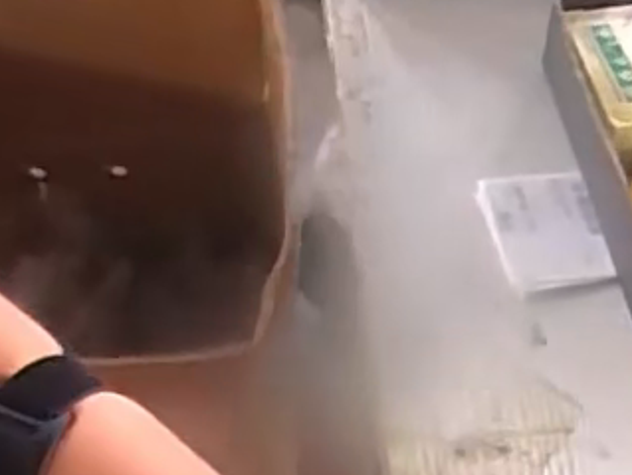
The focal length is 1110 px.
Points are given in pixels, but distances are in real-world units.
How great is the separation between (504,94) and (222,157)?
75.9 cm

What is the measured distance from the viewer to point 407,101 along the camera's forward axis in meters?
0.710

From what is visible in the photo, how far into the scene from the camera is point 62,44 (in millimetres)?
1281

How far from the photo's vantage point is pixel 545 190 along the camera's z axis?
0.647 metres

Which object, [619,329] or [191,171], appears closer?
[619,329]

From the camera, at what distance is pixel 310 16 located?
6.964 feet

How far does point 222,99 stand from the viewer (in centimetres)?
133.7

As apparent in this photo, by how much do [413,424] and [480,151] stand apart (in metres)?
0.200

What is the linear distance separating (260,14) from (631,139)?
0.673 metres

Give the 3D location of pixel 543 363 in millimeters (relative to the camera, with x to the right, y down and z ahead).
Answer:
(118, 65, 568)

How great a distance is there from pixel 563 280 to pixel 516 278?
0.026 metres

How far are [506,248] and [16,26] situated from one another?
2.686 ft

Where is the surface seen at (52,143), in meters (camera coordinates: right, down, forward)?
(-0.329, -0.118, 1.413)

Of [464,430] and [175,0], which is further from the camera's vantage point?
[175,0]

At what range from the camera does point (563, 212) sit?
0.637 meters

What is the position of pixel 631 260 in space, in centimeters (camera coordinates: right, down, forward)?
(17.0, 1.2, 58.8)

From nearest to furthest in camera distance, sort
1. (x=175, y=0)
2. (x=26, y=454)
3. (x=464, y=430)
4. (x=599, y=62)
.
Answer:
(x=26, y=454) < (x=464, y=430) < (x=599, y=62) < (x=175, y=0)

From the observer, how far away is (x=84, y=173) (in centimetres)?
144.8

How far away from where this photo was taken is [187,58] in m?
1.286

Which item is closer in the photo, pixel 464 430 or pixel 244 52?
pixel 464 430

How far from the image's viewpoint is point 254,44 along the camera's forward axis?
1.257 meters

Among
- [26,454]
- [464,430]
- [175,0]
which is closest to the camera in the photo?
[26,454]

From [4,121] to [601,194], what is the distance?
959mm
